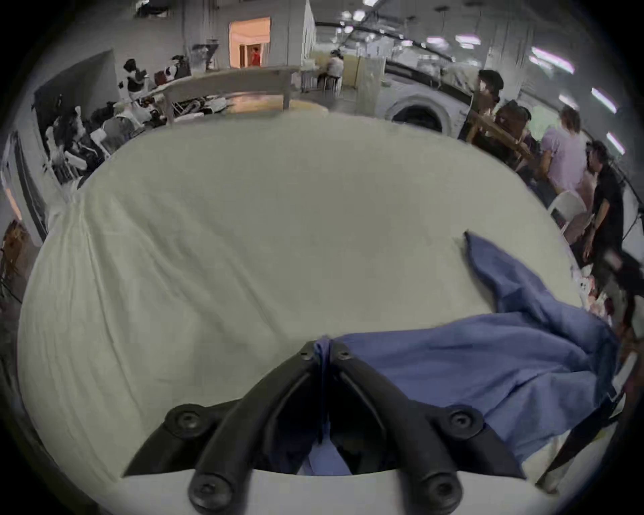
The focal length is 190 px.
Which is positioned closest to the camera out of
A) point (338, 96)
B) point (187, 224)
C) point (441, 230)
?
point (187, 224)

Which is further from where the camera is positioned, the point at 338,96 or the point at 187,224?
the point at 338,96

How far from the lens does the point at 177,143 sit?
34.1 centimetres

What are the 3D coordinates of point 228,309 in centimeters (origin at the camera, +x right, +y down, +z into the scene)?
(-8.0, 4.4, 14.8)

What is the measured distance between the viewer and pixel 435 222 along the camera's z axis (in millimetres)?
236

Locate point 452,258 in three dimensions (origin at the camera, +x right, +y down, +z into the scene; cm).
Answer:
(15.8, 0.1, 19.9)

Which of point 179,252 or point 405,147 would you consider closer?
point 179,252

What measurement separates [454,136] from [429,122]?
205mm

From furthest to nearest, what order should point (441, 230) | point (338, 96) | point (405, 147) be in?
point (338, 96), point (405, 147), point (441, 230)

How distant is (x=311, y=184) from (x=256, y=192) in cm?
7.6

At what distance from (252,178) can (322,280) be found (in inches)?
7.31

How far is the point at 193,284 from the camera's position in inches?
6.05

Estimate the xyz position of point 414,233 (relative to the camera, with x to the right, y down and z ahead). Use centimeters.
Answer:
(11.3, -3.0, 21.7)

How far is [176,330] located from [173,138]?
1.828 feet

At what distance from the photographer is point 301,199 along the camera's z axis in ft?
0.75

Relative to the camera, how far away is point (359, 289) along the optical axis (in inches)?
6.67

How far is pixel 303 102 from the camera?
1.27 metres

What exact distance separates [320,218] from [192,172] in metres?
0.24

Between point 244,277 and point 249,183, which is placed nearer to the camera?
point 244,277

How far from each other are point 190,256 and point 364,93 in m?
1.29

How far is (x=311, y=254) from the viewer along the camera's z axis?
0.18 m

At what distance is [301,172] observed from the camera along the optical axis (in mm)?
267

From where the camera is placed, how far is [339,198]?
0.779ft
